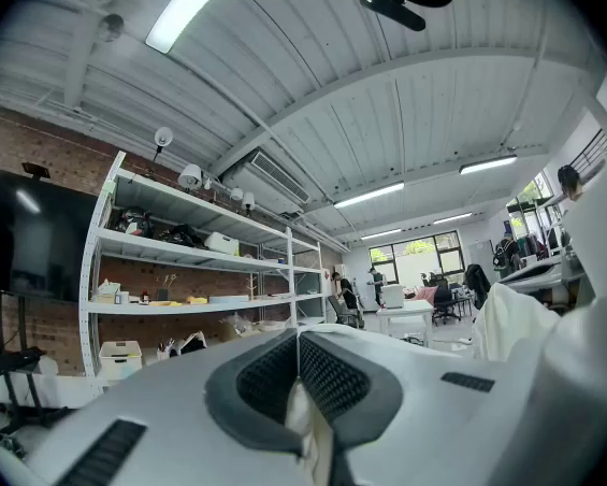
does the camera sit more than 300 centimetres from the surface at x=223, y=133 no
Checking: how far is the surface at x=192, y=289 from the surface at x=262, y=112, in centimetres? 202.9 centimetres
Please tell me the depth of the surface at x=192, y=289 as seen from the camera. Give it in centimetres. 148.5 centimetres
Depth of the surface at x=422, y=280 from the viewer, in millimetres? 3755 millimetres
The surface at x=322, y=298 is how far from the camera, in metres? 2.778 metres
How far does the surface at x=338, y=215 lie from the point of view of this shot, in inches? 158.9 inches
